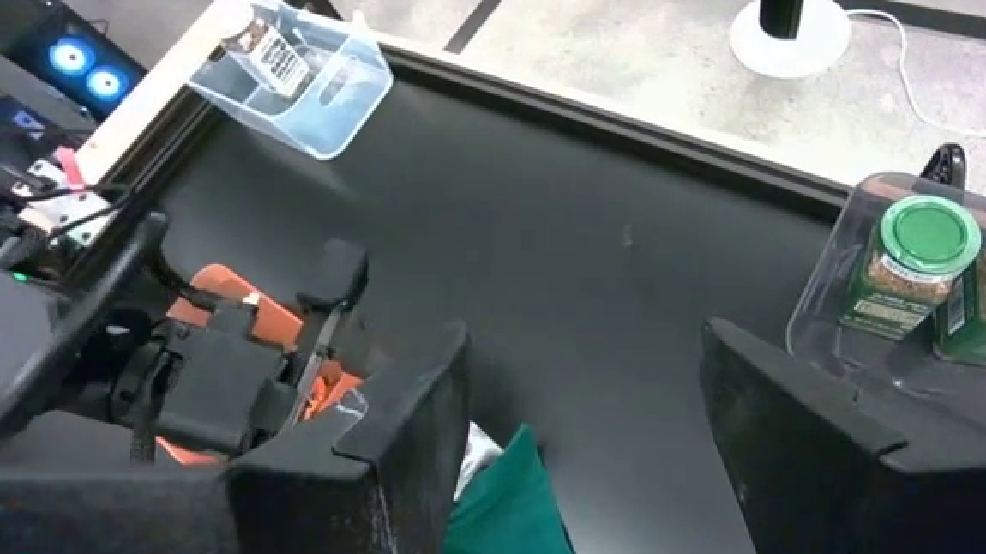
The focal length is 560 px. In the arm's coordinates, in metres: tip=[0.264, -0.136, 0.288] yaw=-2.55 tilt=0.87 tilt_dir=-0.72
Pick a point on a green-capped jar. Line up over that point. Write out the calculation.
Green-capped jar: at (923, 242)
Where the gripper would land: (698, 482)
Error right in the picture ≈ 0.130 m
Error up in the picture ≈ 0.100 m
Picture right, in the arm's axes = (cos(yaw), sin(yaw)) = (cos(-2.55), sin(-2.55)) = (-0.830, -0.558)
Picture up, in the arm's axes = (-sin(yaw), cos(yaw)) = (0.558, -0.830)
Move = error right × picture right + error up × picture up = 0.130 × (-0.830, -0.558) + 0.100 × (0.558, -0.830) = (-0.052, -0.156) m
Goal = tip + move = (0.264, -0.136) + (-0.052, -0.156) = (0.212, -0.292) m
Distance to move = √((-0.052)² + (-0.156)²) = 0.164 m
Lined up to begin with (within 0.02 m)? 0.164 ≥ 0.02, so no
